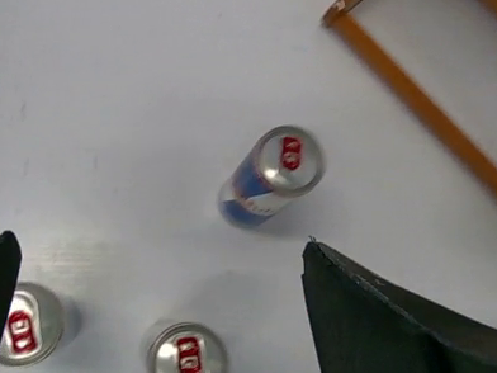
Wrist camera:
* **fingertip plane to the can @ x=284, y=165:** 158 mm
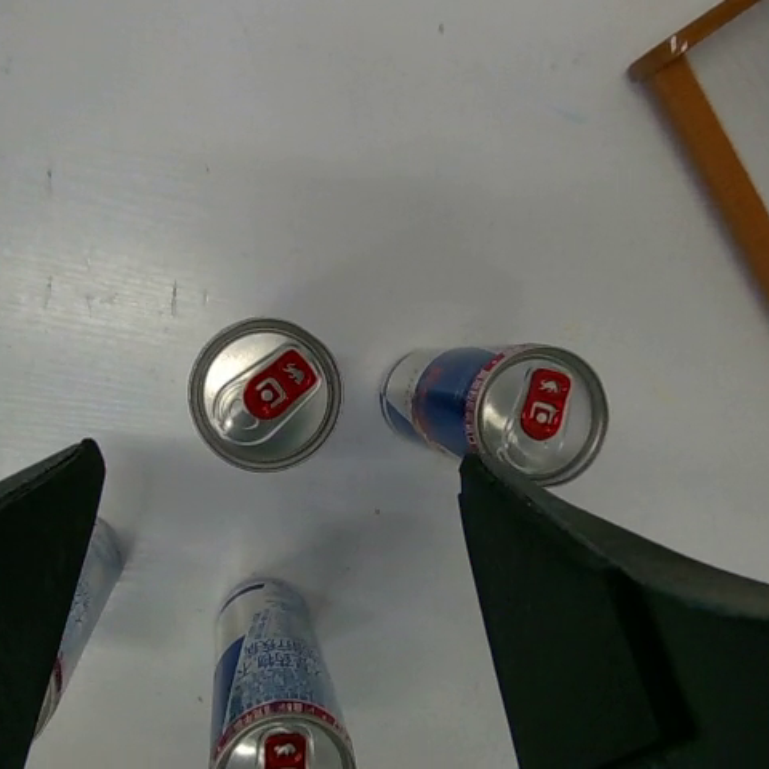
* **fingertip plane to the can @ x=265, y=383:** 51 mm
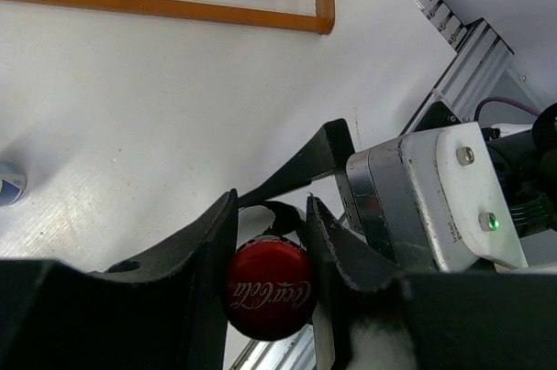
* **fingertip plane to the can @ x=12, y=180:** 126 mm
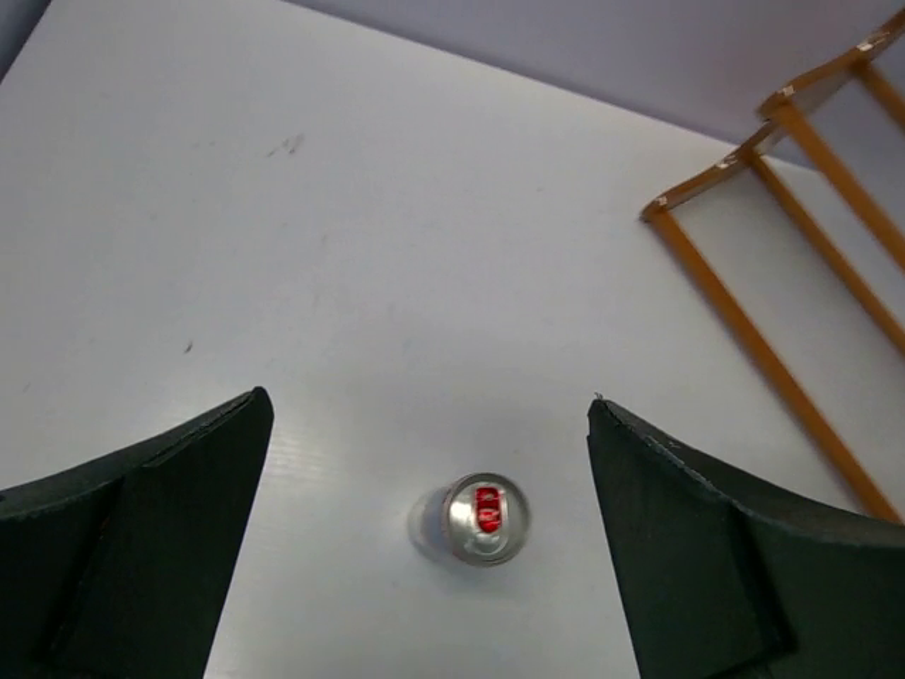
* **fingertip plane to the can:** 40 mm
